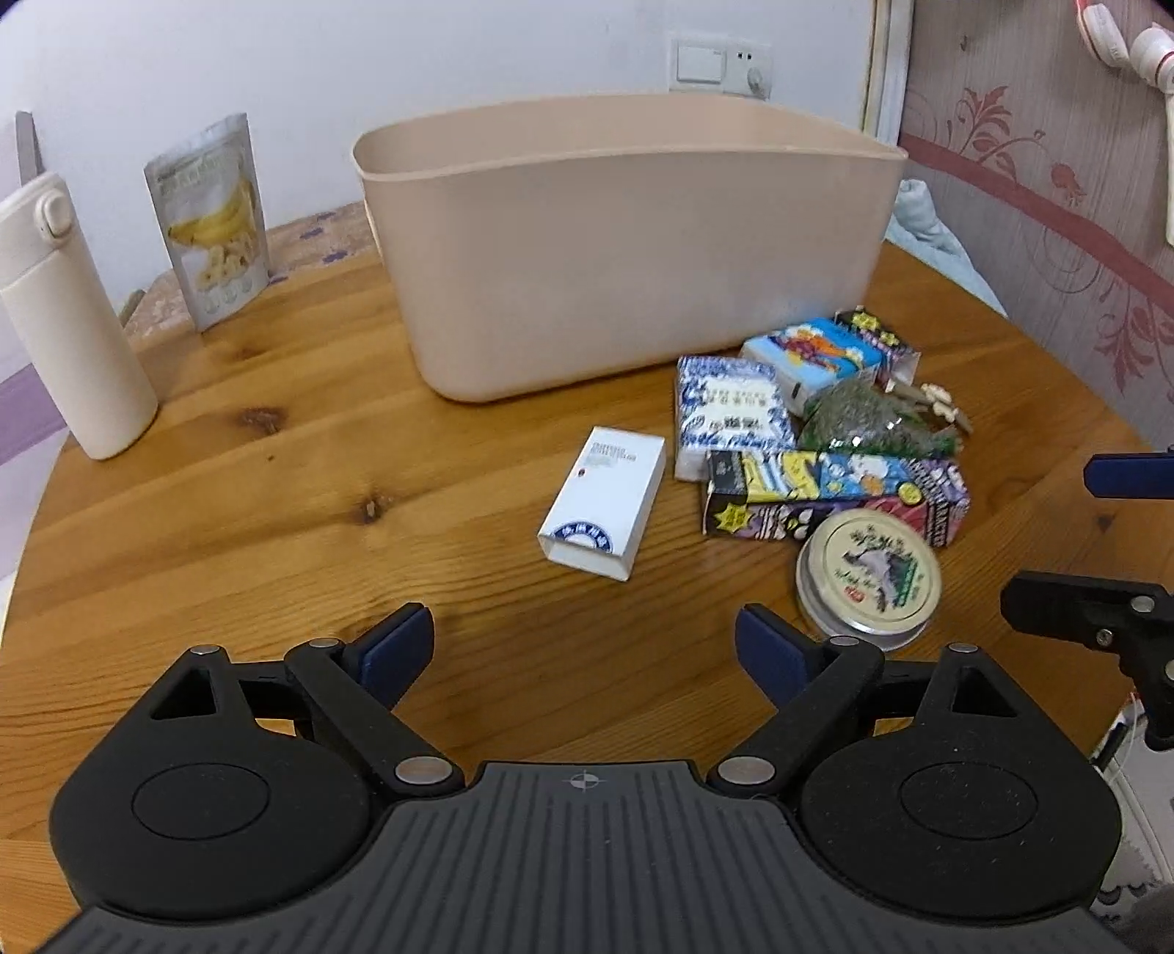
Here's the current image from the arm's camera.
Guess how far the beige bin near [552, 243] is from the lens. approximately 19.9 centimetres
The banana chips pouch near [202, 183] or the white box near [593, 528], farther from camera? the banana chips pouch
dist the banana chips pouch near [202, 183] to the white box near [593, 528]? approximately 39.0 centimetres
